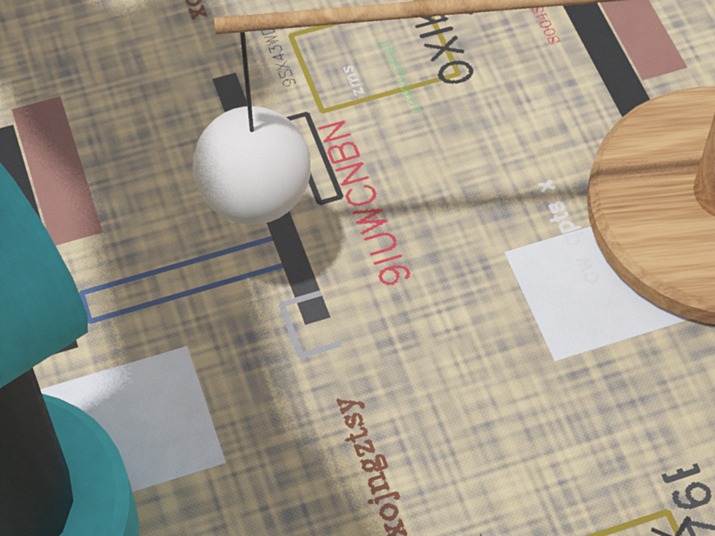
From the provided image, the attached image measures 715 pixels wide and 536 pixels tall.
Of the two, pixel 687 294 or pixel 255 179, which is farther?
pixel 687 294

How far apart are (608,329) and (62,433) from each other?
196 millimetres

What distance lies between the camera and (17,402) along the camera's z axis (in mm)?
448

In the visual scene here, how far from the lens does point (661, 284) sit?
59.1 centimetres

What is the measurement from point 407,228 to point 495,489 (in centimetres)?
10.9

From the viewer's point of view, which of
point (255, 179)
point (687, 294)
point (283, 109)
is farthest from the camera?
point (283, 109)

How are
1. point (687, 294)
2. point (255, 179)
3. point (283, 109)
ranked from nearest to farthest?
1. point (255, 179)
2. point (687, 294)
3. point (283, 109)

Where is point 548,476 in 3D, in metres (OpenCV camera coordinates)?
(0.065, 0.070, 0.566)

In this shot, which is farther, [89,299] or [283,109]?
[283,109]

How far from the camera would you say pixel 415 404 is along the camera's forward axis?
58.1cm

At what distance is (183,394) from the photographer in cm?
58.3

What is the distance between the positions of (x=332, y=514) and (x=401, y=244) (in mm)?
110

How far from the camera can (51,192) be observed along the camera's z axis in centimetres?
62.8

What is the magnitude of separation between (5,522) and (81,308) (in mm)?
102

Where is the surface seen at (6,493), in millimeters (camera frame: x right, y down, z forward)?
(-99, 64, 472)

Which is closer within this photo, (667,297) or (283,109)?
(667,297)

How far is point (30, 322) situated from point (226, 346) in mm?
190

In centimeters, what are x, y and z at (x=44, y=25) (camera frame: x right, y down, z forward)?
(-12.6, -9.7, 67.1)

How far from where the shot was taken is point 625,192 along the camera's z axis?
0.61 metres

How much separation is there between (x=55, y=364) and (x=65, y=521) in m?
0.09

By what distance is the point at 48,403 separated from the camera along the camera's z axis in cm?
54.2

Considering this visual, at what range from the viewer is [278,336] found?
59.5 cm

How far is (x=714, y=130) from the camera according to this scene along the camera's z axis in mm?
575
